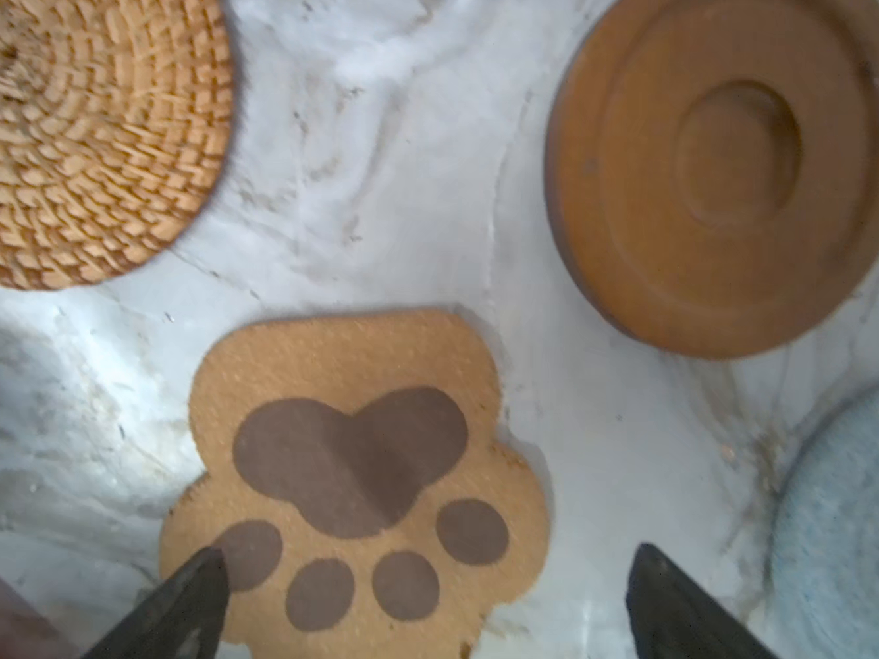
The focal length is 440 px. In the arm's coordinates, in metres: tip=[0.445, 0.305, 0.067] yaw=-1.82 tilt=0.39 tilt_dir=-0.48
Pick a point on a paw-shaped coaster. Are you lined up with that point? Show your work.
Paw-shaped coaster: pixel (373, 516)
Spot straight below the gripper: (418, 484)
Offset right in the image ≈ -0.013 m
Offset up in the image ≈ -0.010 m
Image right, in the arm's axes = (cos(yaw), sin(yaw)) = (cos(-1.82), sin(-1.82)) = (-0.247, -0.969)
Image up, in the arm's axes = (-sin(yaw), cos(yaw)) = (0.969, -0.247)
Move = offset right · image right + offset up · image up = -0.013 · (-0.247, -0.969) + (-0.010) · (0.969, -0.247) = (-0.006, 0.015) m
Goal = tip + move = (0.445, 0.305) + (-0.006, 0.015) = (0.439, 0.320) m
Length of the move = √((-0.006)² + 0.015²) = 0.016 m
Lined up (within 0.02 m)? 0.016 < 0.02, so yes
